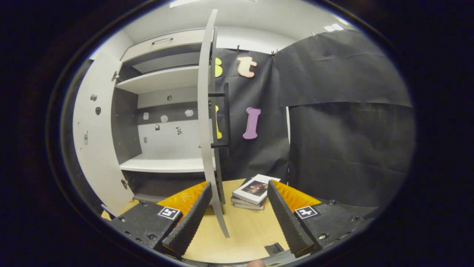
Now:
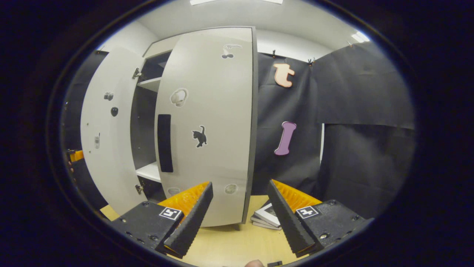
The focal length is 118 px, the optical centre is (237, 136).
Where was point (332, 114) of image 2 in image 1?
[293, 97]
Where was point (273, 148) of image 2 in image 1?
[241, 133]
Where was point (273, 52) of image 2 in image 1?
[237, 47]
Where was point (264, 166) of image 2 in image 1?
[235, 151]
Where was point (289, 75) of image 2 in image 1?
[251, 66]
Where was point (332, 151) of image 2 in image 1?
[298, 130]
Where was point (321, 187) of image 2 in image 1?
[295, 166]
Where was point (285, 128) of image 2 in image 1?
[250, 114]
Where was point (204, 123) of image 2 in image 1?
moved
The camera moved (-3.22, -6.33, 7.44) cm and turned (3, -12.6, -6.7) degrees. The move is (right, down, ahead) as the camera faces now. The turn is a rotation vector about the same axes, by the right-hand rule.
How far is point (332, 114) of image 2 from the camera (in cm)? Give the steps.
Match in image 1: (293, 97)
Lens distortion: too large to triangulate
Depth: about 64.5 cm
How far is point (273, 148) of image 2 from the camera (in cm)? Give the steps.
Match in image 1: (241, 133)
Lens distortion: small
Corrected for the turn = (241, 133) rotated by (-3, 12.6, 6.7) degrees = (268, 141)
Shift in y = 141 - 148 = -7 px, too small to triangulate
Depth: about 88.5 cm
